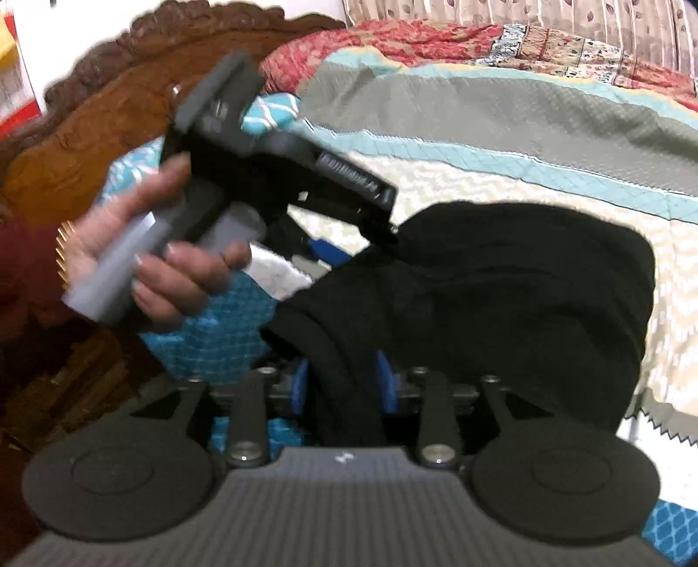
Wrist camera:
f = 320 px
straight-line distance the carved wooden headboard at x=87, y=114 to the spot at pixel x=446, y=175: 104.2cm
estimated 3D distance, the spot at pixel x=187, y=27 to the spot at pixel x=107, y=233: 107.2cm
the carved wooden headboard at x=87, y=114 camera depth: 68.0cm
shallower of the spot at pixel x=344, y=26 and the spot at pixel x=187, y=27: The spot at pixel x=187, y=27
depth reading for the spot at pixel x=446, y=175: 43.6cm
